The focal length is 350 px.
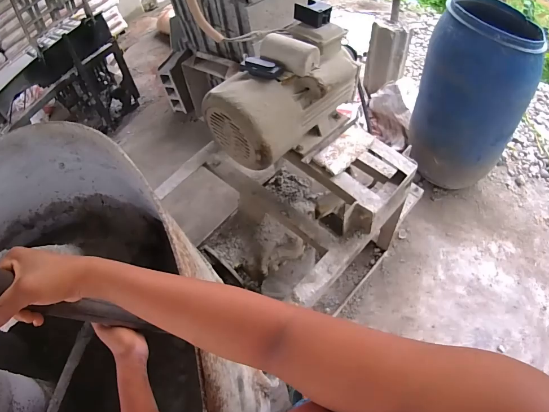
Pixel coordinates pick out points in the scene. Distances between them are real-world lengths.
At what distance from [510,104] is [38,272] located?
1.428 m

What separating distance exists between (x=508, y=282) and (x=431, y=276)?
0.417m

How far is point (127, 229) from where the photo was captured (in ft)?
3.349

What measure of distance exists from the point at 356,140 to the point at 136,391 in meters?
0.875

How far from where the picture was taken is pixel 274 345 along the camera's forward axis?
1.041ft

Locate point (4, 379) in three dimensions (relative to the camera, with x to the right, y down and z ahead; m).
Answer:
(-0.642, 0.353, 0.545)

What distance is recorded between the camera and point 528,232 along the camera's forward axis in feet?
4.830

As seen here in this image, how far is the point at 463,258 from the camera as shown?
4.730 ft

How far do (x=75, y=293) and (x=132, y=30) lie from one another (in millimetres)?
3571

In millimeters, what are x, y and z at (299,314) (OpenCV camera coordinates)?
(23, 102, 315)

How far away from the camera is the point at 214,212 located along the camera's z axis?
173.5cm

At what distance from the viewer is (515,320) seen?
1238 mm

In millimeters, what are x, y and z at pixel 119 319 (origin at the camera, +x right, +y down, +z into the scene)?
(-212, 144, 415)

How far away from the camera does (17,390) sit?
0.578 metres

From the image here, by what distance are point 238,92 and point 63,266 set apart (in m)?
0.593

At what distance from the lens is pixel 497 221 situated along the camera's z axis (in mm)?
1538

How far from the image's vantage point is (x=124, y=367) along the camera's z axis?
0.400 m
